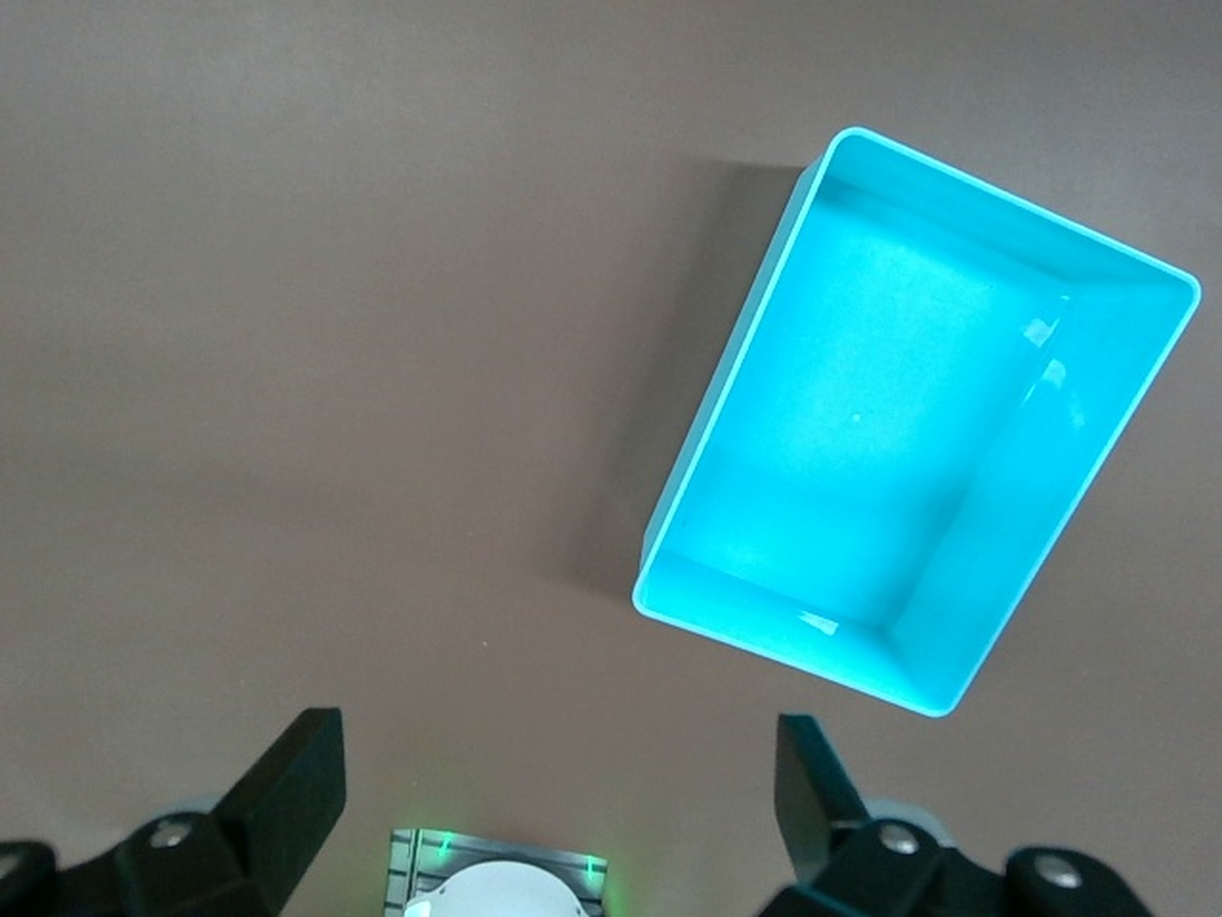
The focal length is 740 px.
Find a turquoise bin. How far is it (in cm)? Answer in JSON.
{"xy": [944, 354], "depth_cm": 53.6}
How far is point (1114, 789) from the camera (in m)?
0.64
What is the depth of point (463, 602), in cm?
59.6
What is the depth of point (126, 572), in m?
0.59
